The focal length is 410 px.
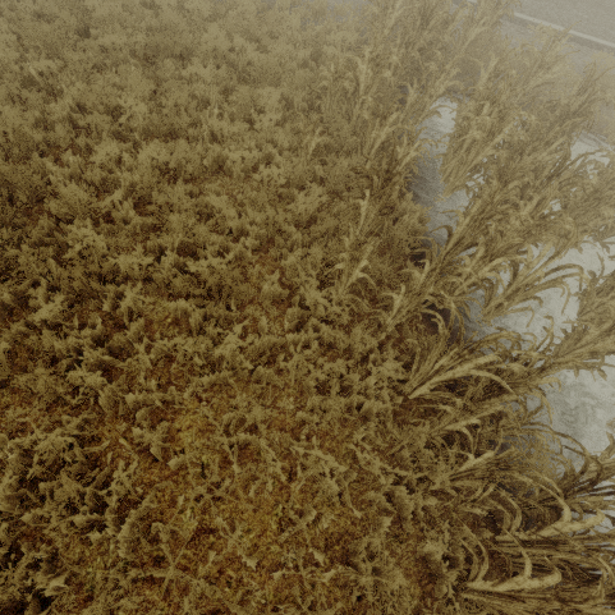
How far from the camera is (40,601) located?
12.5ft

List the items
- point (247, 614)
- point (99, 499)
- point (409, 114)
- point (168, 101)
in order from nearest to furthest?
point (247, 614) → point (99, 499) → point (168, 101) → point (409, 114)

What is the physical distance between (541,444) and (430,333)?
1.93 metres

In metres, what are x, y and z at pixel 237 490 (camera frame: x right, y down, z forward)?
(-0.77, 1.98, 4.51)

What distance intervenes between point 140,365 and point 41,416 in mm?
1165

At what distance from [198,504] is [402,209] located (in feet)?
16.9

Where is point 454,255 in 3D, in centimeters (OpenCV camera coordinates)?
(193, -70, 545)

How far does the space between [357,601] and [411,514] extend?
0.98 m

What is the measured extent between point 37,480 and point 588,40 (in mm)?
14785

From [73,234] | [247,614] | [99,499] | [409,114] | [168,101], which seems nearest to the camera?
[247,614]

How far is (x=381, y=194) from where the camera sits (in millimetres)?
5736

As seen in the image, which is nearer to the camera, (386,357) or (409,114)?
(386,357)

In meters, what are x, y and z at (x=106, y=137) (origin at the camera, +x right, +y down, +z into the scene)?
(-3.14, -2.66, 6.16)

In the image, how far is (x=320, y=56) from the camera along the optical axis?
28.6ft

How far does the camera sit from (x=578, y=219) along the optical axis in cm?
655

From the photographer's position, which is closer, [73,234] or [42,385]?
[42,385]

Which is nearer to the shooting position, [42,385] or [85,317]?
[42,385]

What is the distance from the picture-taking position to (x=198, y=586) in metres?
4.06

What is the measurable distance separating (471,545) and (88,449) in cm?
411

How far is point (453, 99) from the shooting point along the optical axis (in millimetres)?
8156

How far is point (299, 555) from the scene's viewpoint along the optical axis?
418cm

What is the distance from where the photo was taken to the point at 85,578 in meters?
3.93

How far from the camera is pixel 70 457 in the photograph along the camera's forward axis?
4.24m
